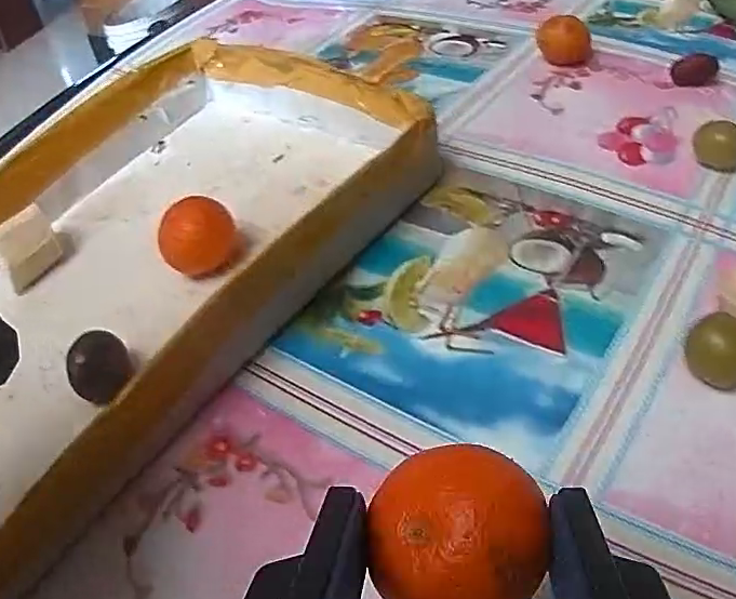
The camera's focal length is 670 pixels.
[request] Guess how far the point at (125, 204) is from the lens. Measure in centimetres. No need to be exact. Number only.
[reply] 34
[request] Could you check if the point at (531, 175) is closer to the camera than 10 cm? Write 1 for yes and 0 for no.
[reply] 0
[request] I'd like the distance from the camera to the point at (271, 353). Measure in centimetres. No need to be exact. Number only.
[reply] 25
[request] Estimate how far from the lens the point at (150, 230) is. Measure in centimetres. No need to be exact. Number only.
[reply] 32
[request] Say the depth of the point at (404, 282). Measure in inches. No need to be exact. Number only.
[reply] 10
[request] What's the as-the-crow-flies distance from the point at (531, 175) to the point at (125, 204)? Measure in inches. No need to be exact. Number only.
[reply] 8
